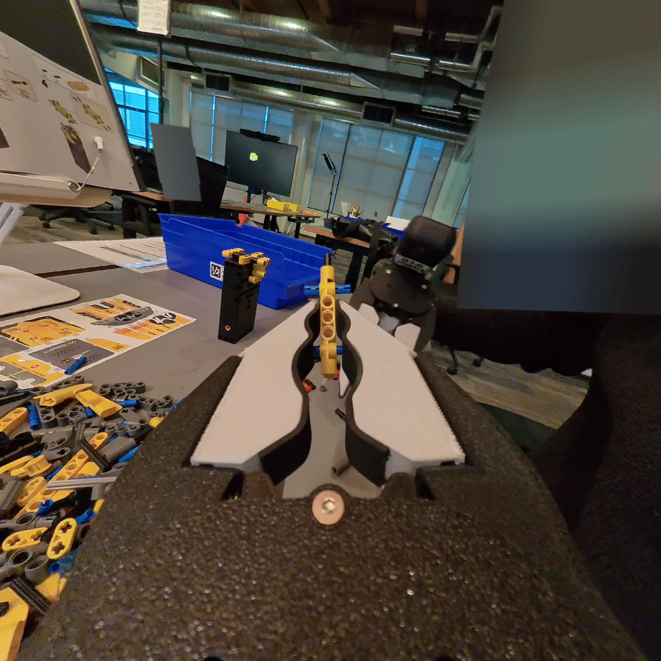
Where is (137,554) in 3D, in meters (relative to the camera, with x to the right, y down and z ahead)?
(-0.034, 0.039, 0.049)

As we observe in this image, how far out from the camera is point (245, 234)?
2.276ft

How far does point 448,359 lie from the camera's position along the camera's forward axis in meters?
2.269

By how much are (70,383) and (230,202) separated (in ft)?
10.605

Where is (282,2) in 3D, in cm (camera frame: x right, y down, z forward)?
(-65.8, -452.8, 382.5)

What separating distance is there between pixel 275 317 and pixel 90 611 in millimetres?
437

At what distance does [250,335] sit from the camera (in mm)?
388

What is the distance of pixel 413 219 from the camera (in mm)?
245

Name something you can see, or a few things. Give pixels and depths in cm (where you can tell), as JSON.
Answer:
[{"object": "yellow beam", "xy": [327, 322], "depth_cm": 13.6}, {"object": "printed sheet", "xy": [89, 332], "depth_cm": 31.0}, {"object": "blue bin", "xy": [229, 247]}, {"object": "black block", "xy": [239, 304], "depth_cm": 33.7}]

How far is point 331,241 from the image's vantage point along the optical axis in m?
1.848

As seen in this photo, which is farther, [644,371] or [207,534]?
[644,371]

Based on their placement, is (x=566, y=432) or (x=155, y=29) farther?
(x=155, y=29)

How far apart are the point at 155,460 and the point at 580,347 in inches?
17.73

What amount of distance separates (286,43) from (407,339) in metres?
5.549

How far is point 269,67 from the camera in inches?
180.69

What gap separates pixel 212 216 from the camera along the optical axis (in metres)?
2.228

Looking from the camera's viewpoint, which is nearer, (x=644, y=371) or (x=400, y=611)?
(x=400, y=611)

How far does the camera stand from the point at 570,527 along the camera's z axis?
0.674 feet
